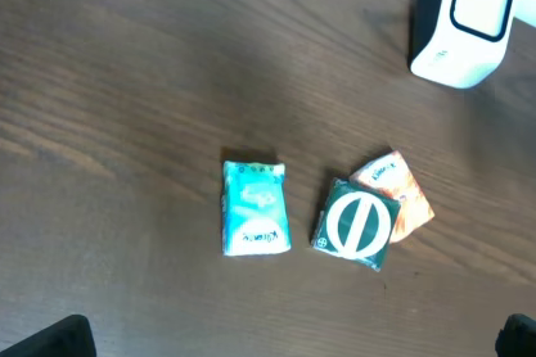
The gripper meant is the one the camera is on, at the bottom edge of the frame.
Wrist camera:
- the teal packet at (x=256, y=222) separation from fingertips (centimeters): 23.7
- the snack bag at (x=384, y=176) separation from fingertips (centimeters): 31.0
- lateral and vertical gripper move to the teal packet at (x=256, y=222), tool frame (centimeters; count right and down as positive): -2.9, 9.5
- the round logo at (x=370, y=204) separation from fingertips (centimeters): 27.4
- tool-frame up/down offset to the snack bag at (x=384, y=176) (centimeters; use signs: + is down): 8.6
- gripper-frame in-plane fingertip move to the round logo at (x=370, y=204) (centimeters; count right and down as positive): 6.7, 9.6
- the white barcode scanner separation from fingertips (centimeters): 42.3
